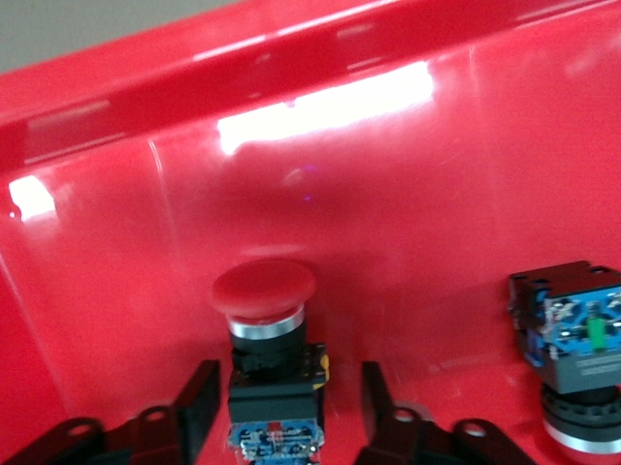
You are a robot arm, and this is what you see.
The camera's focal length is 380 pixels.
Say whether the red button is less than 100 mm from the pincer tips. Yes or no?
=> Yes
